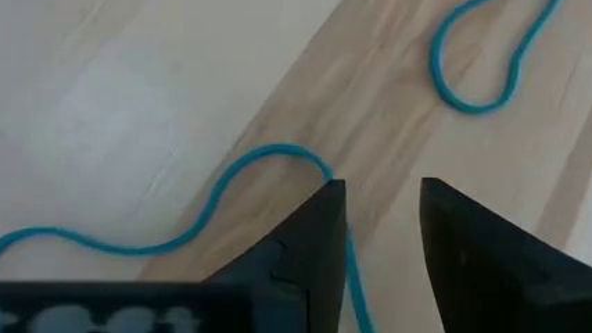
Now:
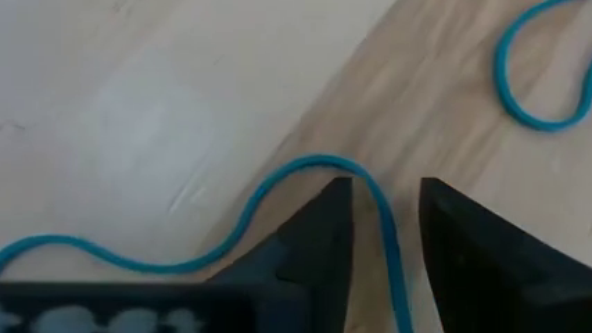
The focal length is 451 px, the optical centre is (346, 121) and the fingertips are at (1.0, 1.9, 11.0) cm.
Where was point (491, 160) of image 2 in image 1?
[428, 141]
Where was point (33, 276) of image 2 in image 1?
[22, 265]
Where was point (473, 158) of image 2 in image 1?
[412, 141]
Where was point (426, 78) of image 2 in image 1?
[370, 69]
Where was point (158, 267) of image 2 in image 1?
[136, 249]
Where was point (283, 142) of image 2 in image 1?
[244, 133]
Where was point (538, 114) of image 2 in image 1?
[469, 99]
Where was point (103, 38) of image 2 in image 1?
[69, 45]
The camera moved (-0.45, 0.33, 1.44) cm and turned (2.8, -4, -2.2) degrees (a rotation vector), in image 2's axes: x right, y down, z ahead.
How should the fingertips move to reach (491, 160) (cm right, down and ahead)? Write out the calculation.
In image 1: (428, 141)
Lens distortion: small
Corrected for the turn = (428, 141) rotated by (-2.8, 4, 2.2) degrees = (460, 167)
Shift in x = 460 − 491 = -31 px
Pixels from centre = 460 − 346 = 114 px
Depth = (focal length × move right − pixels from centre × move ahead) / shift = (451 × (-0.45) − 114 × 1.44) / (-31) = (-202.95 − 164.16) / (-31) = -367.11 / (-31) = 11.8 cm
Right of the camera = (x − centre x) × depth / focal length = (491 − 346) × 11.8 / 451 = 3.8 cm
Down from the camera = (y − centre y) × depth / focal length = (160 − 121) × 11.8 / 451 = 1.0 cm
From the fingertips = (right, down, depth) − fingertips = (3.8, 1.0, 11.8) − (1.0, 1.9, 11.0) = (2.8, -0.9, 0.8) cm
Would the fingertips close on that exact spot? maybe
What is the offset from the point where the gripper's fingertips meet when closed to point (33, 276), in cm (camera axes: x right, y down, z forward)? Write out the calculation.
In image 1: (22, 265)
Lens distortion: small, but the point shifts too little to triangulate reliably
Depth by eye ≈ 9.3 cm
Right of the camera = (x − centre x) × depth / focal length = (33 − 346) × 9.3 / 451 = -6.5 cm
Down from the camera = (y − centre y) × depth / focal length = (276 − 121) × 9.3 / 451 = 3.2 cm
From the fingertips = (right, down, depth) − fingertips = (-6.5, 3.2, 9.3) − (1.0, 1.9, 11.0) = (-7.5, 1.3, -1.7) cm
Would the fingertips close on that exact spot? no
